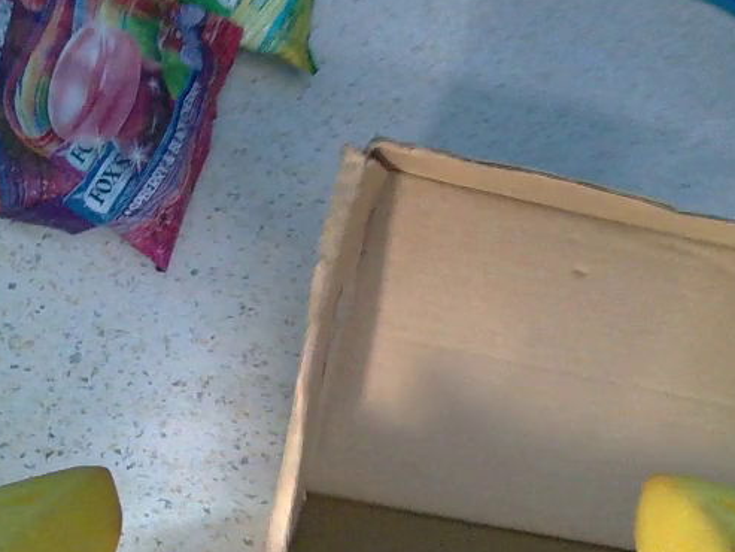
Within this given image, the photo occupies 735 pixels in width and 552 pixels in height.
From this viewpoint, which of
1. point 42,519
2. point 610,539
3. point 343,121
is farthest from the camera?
point 343,121

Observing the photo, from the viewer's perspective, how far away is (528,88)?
1.289 feet

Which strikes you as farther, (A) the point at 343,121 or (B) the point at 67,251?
(A) the point at 343,121

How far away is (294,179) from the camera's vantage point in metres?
0.304

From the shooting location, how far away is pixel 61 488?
77mm

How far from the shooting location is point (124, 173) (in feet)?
0.781

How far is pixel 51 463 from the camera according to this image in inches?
9.07

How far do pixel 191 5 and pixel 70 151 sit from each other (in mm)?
95

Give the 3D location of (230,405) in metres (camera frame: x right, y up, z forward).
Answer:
(-0.063, -0.059, 0.265)

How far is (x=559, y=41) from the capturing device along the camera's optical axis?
0.417 m

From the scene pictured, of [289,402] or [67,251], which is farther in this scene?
[289,402]

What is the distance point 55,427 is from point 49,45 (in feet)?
0.499

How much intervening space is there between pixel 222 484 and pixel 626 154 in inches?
13.90

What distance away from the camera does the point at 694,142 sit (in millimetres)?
460

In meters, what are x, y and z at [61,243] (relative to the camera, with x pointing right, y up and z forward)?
(-0.132, 0.014, 0.250)

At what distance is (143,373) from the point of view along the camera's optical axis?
253 millimetres

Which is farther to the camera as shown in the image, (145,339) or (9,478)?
(145,339)

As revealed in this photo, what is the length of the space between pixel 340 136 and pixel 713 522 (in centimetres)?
27.4

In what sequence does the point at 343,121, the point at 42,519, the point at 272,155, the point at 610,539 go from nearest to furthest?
the point at 42,519 < the point at 610,539 < the point at 272,155 < the point at 343,121

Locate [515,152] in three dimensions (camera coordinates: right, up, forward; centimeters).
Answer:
(9.5, 7.9, 37.5)

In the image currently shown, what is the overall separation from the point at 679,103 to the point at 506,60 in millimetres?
173

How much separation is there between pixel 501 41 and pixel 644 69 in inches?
5.56

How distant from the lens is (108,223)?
0.775ft
